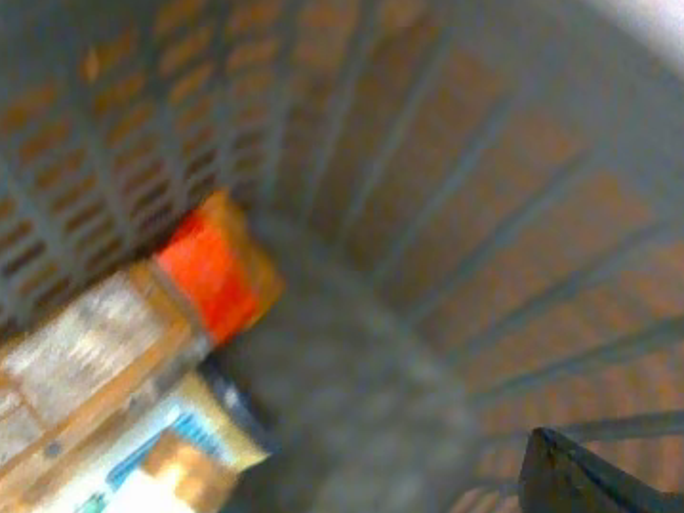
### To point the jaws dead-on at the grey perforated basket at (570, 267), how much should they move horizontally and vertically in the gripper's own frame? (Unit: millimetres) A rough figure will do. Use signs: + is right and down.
[136, 51]

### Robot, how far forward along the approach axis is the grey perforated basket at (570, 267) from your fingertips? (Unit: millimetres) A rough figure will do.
163

